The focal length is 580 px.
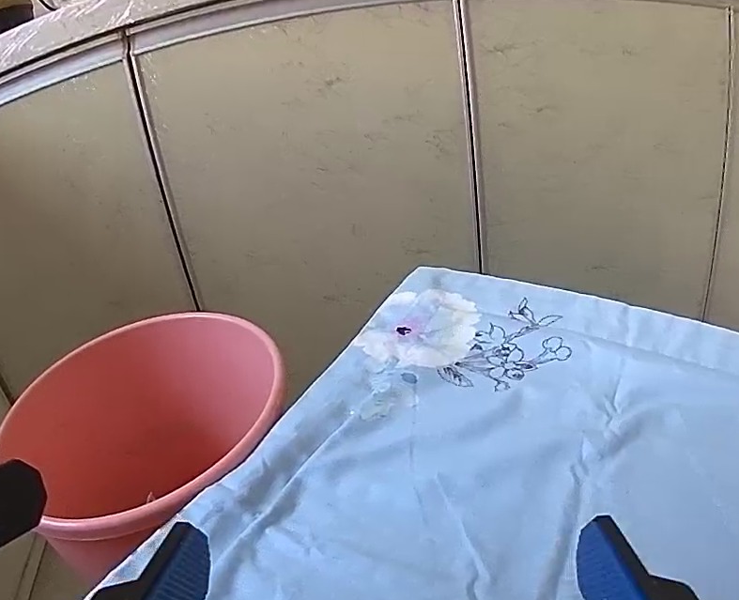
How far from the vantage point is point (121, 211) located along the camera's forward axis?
0.702 metres

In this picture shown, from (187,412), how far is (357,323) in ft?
1.206

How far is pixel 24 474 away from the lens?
12.5cm

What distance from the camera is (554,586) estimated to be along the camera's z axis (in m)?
0.219

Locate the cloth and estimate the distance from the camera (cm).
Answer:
(485, 504), 26.5 cm

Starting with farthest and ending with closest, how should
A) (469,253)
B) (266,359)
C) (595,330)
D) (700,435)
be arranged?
(469,253), (266,359), (595,330), (700,435)

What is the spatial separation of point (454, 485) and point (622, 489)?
86mm

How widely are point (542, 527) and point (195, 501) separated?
0.575 feet

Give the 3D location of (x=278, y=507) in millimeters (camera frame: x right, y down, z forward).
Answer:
(-47, 105, 279)

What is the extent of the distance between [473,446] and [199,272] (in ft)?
1.800

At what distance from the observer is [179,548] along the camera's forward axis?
0.099 m

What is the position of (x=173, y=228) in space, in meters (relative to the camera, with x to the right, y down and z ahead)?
(-0.255, -0.097, 0.722)

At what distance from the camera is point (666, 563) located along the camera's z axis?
0.709 feet

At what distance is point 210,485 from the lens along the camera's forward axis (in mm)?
288

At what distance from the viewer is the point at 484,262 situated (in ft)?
2.579

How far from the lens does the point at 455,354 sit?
36.9 centimetres

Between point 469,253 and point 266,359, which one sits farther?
point 469,253

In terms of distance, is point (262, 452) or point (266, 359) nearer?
point (262, 452)
